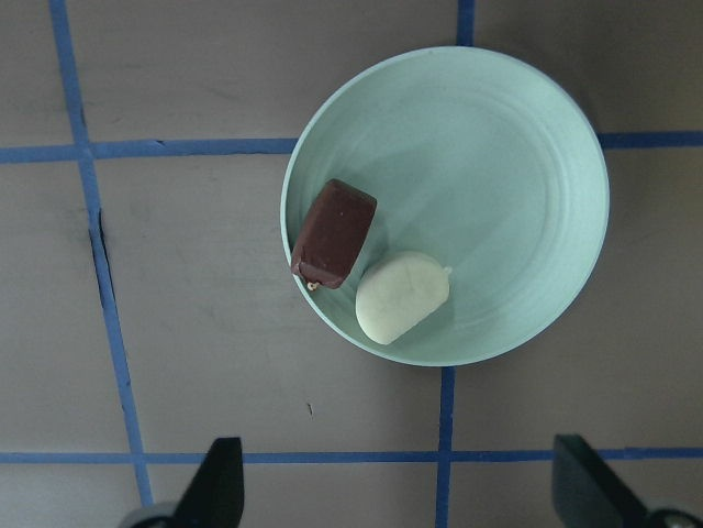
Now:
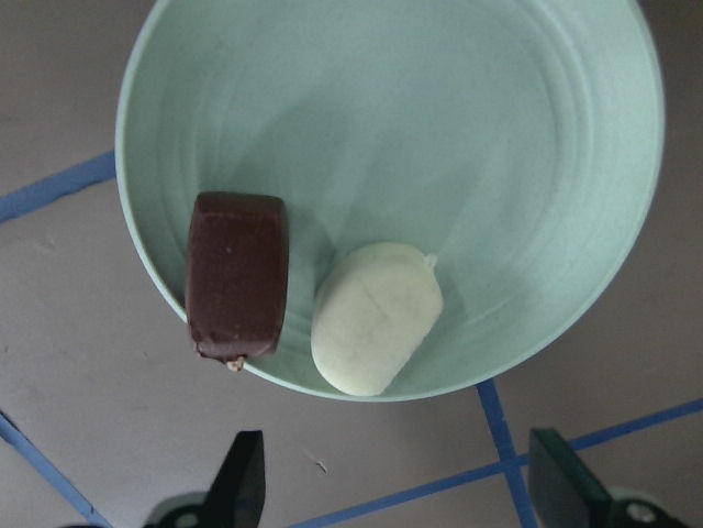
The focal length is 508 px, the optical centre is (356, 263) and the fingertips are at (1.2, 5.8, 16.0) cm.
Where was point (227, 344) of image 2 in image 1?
[317, 269]
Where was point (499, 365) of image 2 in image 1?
[465, 358]
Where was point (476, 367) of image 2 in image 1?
[450, 356]
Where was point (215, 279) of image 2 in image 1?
[327, 227]
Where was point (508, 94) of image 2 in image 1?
[523, 190]
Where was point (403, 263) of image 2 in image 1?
[432, 263]
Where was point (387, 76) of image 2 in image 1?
[459, 155]
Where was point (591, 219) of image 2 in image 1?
[550, 282]
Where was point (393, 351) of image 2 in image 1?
[408, 315]
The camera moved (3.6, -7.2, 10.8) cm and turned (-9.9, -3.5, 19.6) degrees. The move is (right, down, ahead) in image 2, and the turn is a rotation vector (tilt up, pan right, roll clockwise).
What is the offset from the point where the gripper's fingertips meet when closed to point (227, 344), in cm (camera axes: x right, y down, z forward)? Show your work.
Match in image 1: (317, 269)
Lens distortion: small
With the camera's turn undone = (317, 269) rotated by (9.9, 3.5, -19.6) degrees = (337, 190)
Parallax in y = 190 - 344 = -154 px
Pixels from centre = 190 - 263 = -73 px
Depth = (focal length · move down - pixels from centre · move ahead) / parallax = (508 · (-7.2) - (-73) · 10.8) / (-154) = (-3657.6 - (-788.4)) / (-154) = -2869.2 / (-154) = 18.6 cm
Right of the camera = (x - centre x) · depth / focal length = (227 - 356) · 18.6 / 508 = -4.7 cm
Down from the camera = (y - centre y) · depth / focal length = (344 - 263) · 18.6 / 508 = 3.0 cm
From the fingertips = (right, down, depth) - fingertips = (-4.7, 3.0, 18.6) - (1.2, 5.8, 16.0) = (-5.9, -2.8, 2.6) cm
If I closed now, would that point be between the fingertips? no
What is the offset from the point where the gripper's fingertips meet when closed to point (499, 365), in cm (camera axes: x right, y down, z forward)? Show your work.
Match in image 1: (465, 358)
Lens distortion: small
With the camera's turn undone = (465, 358) rotated by (9.9, 3.5, -19.6) degrees = (507, 224)
Parallax in y = 224 - 365 = -141 px
Pixels from centre = 224 - 263 = -39 px
Depth = (focal length · move down - pixels from centre · move ahead) / parallax = (508 · (-7.2) - (-39) · 10.8) / (-141) = (-3657.6 - (-421.2)) / (-141) = -3236.4 / (-141) = 23.0 cm
Right of the camera = (x - centre x) · depth / focal length = (499 - 356) · 23.0 / 508 = 6.5 cm
Down from the camera = (y - centre y) · depth / focal length = (365 - 263) · 23.0 / 508 = 4.6 cm
From the fingertips = (right, down, depth) - fingertips = (6.5, 4.6, 23.0) - (1.2, 5.8, 16.0) = (5.3, -1.2, 7.0) cm
If I closed now, would that point be between the fingertips? no
